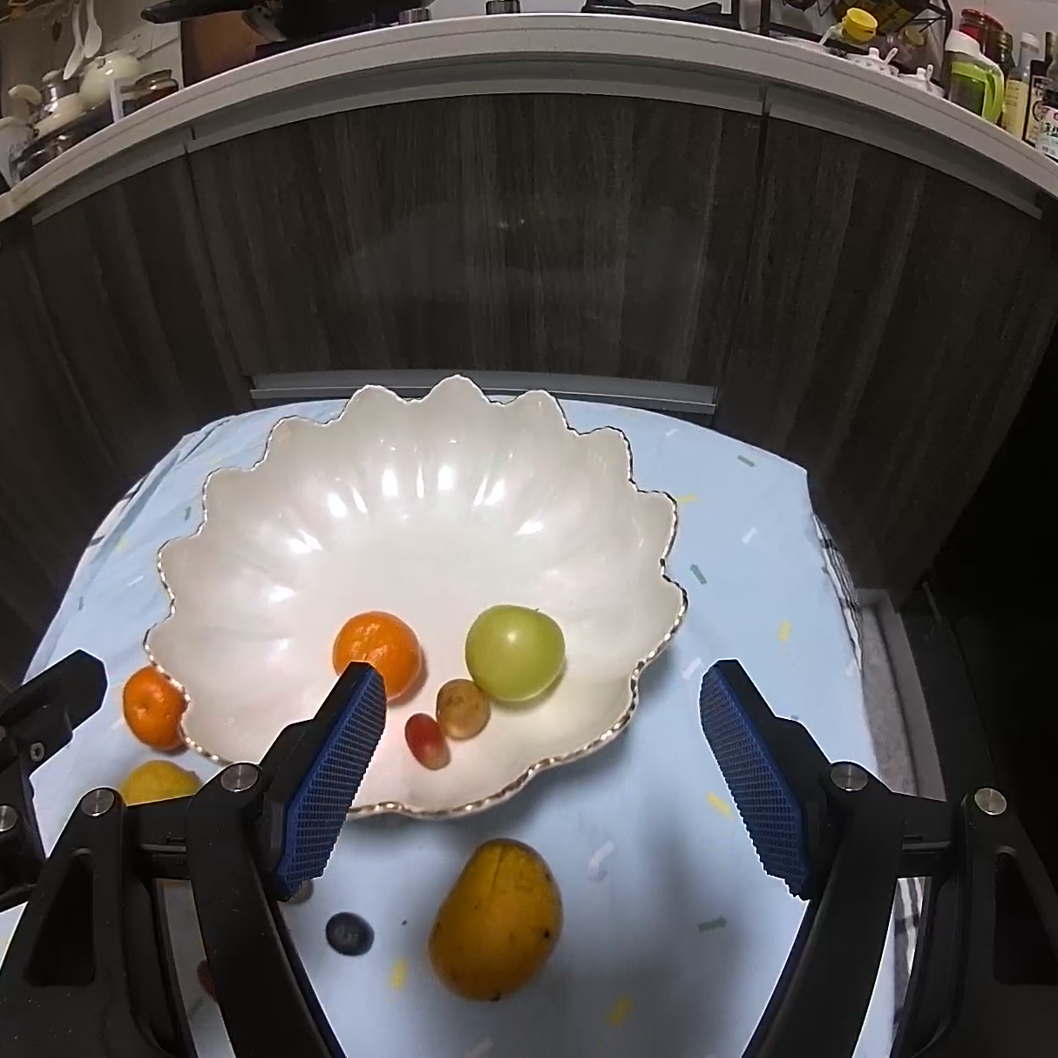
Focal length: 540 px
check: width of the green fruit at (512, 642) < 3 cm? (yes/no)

No

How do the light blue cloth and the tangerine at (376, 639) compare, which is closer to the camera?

The light blue cloth

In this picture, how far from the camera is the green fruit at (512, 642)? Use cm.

Roughly 24.1 cm

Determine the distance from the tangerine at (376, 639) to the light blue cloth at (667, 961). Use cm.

Roughly 20.6 cm

